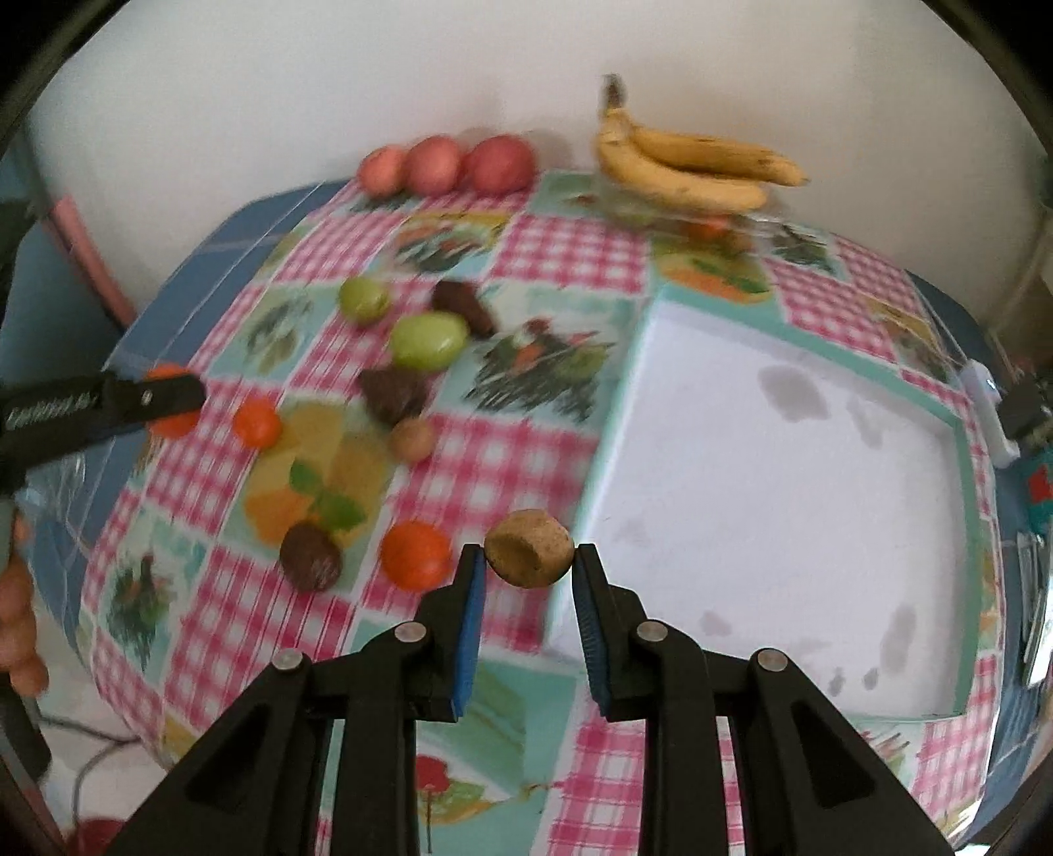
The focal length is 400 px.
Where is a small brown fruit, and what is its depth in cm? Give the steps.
Pixel: (528, 547)
Edges: (505, 518), (555, 581)
Size in the image = sqrt((555 - 505)^2 + (581 - 518)^2) = 80 px
Real size ≈ 2.4 cm
Depth = focal length * real size / size in the image = 400 * 2.4 / 80 = 12.0 cm
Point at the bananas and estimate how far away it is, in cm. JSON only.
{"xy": [692, 165], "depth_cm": 28.4}
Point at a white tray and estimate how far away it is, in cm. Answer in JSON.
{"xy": [777, 488], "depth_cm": 20.2}
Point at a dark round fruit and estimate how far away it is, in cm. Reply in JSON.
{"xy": [311, 557], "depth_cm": 17.8}
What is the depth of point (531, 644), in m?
0.18
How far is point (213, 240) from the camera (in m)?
0.46
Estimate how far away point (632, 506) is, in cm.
20.5
